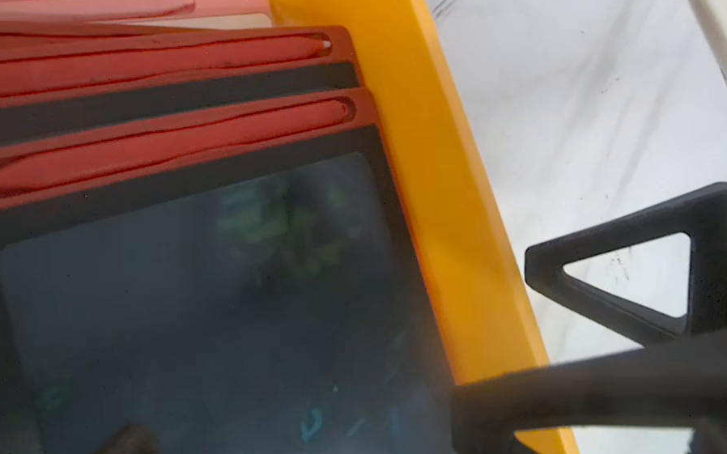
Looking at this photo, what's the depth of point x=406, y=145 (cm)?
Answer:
approx. 20.6 centimeters
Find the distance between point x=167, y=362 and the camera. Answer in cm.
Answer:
approx. 16.9 centimeters
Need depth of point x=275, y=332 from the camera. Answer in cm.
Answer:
approx. 18.5 centimeters
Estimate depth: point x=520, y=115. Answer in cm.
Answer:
approx. 32.3 centimeters
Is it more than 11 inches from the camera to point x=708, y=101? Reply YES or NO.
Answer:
YES
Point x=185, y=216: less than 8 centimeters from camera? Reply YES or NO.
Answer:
NO
